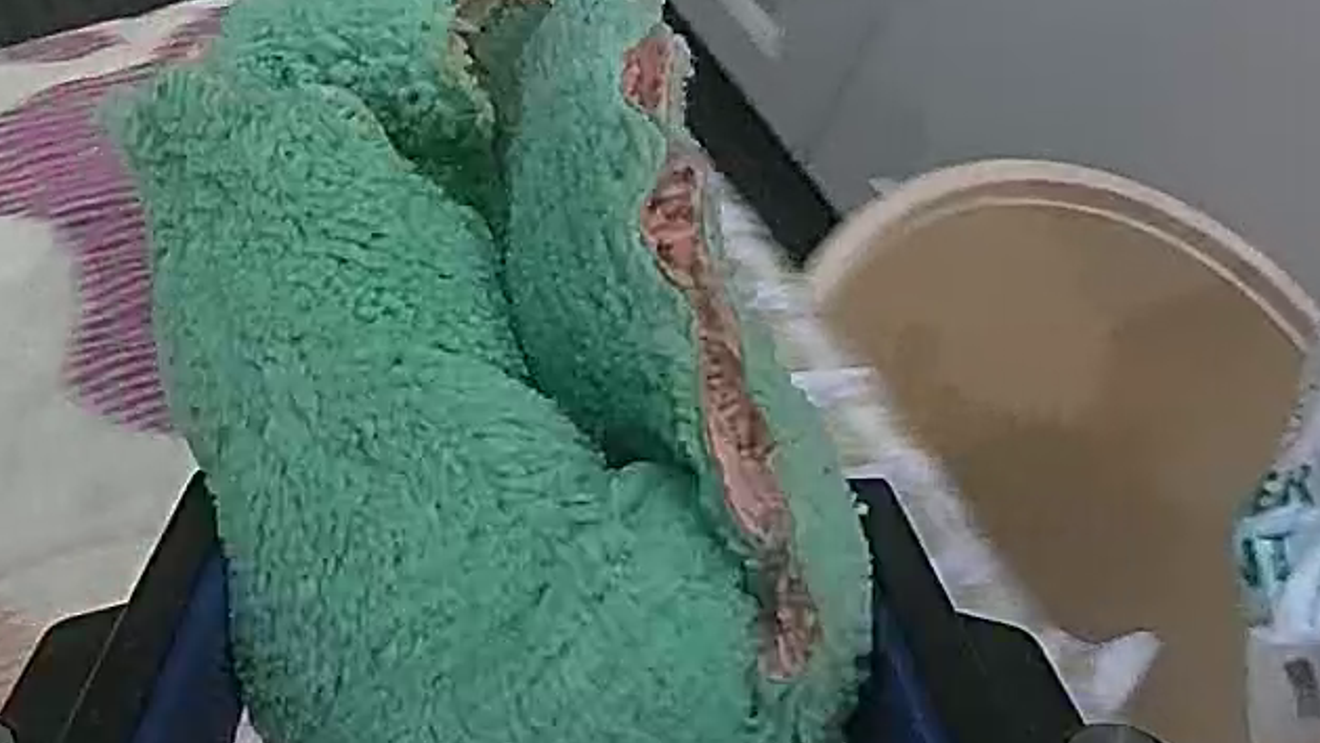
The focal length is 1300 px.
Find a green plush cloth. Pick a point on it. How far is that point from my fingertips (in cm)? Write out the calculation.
Where the fingertips would meet: pixel (538, 540), depth ≈ 13.1 cm
Green plush cloth: pixel (550, 670), depth ≈ 8.9 cm
Ahead = object depth - fingertip depth = 8.9 - 13.1 = -4.2 cm
Right of the fingertips ≈ 0.1 cm
Down from the fingertips ≈ -0.1 cm
Total distance = sqrt(ahead^2 + right^2 + down^2) = sqrt((-4.2)^2 + 0.1^2 + (-0.1)^2) = 4.2 cm
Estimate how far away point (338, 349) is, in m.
0.10
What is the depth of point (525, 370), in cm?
10.9
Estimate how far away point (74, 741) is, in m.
0.08
